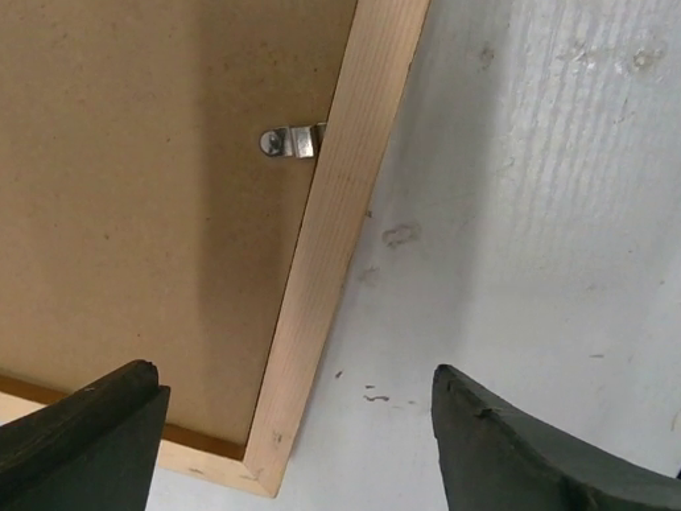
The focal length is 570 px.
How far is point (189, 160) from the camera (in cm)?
15.7
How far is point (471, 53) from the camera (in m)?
0.138
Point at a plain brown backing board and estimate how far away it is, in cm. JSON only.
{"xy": [19, 182], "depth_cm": 17.1}
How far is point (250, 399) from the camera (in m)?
0.196
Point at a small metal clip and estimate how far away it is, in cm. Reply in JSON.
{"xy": [287, 140], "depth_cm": 14.7}
